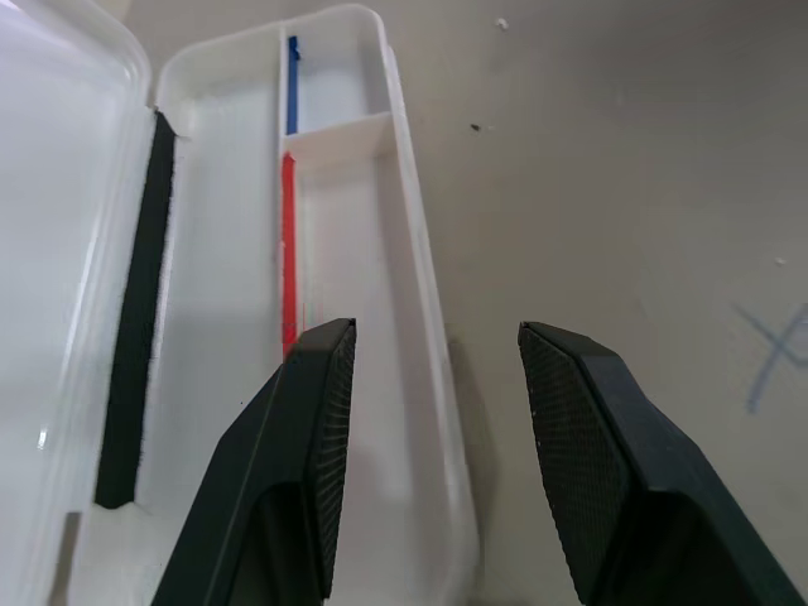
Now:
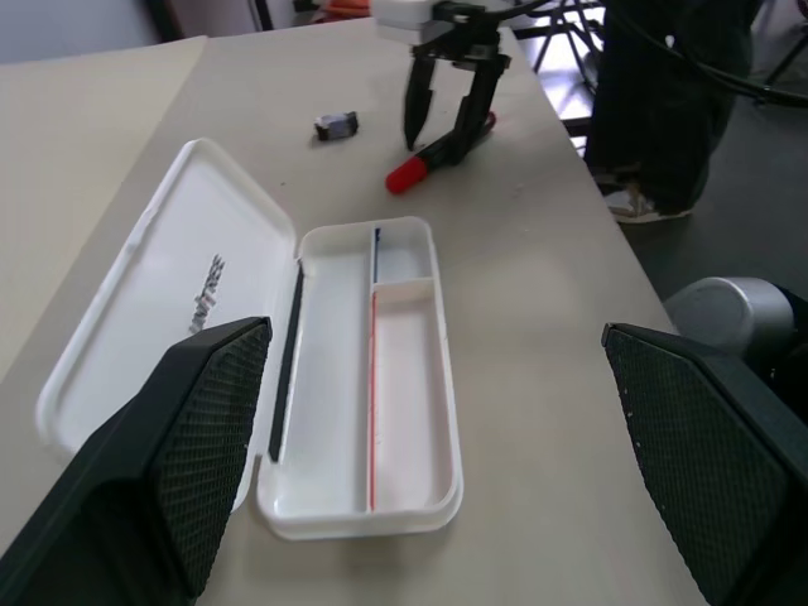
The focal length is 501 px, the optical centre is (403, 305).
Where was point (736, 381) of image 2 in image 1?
on the gripper
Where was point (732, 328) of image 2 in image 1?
out of view
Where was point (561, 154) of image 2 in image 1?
out of view
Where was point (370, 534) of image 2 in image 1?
out of view
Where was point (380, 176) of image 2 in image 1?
out of view
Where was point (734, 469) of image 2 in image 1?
on the gripper
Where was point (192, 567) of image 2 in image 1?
on the gripper
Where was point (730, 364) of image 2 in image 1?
on the gripper
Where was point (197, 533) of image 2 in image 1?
on the gripper
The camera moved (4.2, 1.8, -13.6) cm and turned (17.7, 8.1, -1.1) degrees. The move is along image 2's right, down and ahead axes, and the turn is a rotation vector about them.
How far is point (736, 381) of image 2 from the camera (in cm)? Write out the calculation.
In image 1: it moves with the camera, so can't triangulate
Depth by eye ≈ 6.9 cm
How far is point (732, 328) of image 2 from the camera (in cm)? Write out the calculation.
In image 1: out of view, so can't triangulate
Depth by eye ≈ 36.7 cm
